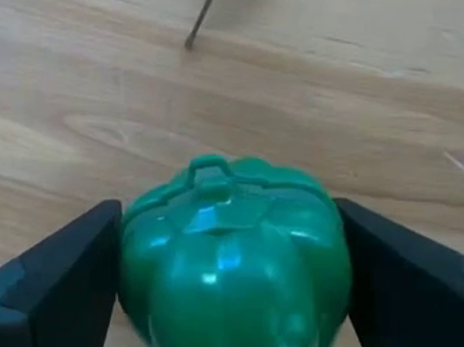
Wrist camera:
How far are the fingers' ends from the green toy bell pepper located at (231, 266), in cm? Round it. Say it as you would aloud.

Three centimetres

